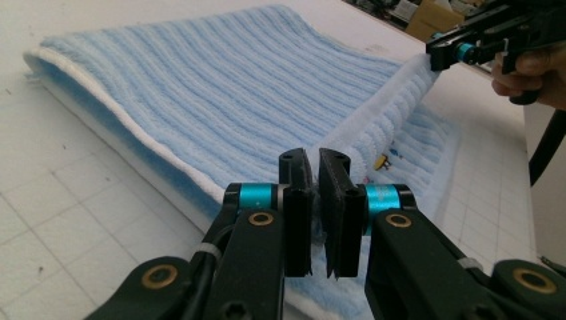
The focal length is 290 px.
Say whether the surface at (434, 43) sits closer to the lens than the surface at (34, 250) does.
no
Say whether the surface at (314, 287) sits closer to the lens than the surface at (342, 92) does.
yes
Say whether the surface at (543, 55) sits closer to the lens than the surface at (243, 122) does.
no
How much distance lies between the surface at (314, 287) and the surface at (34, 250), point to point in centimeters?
11.3 cm
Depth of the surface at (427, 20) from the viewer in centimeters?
255.5 cm
